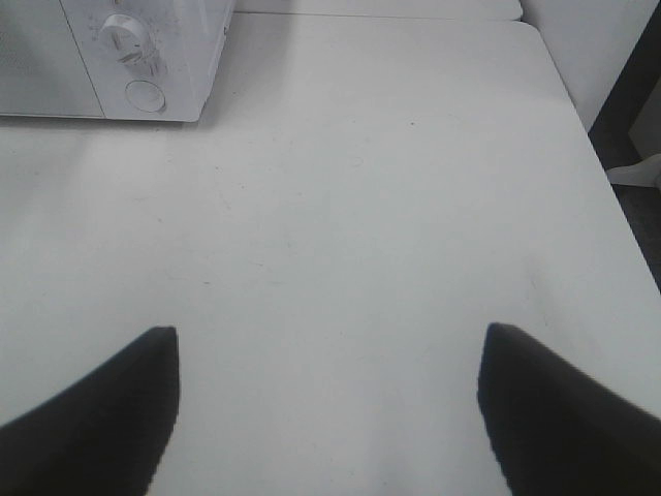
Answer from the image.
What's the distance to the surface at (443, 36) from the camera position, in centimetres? 65.0 centimetres
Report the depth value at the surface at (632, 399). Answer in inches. 13.9 inches
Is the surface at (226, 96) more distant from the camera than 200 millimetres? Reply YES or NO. YES
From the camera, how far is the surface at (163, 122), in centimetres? 53.2 centimetres
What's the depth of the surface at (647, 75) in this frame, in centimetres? 153.9 centimetres
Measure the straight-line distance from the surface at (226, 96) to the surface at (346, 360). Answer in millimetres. 333 millimetres
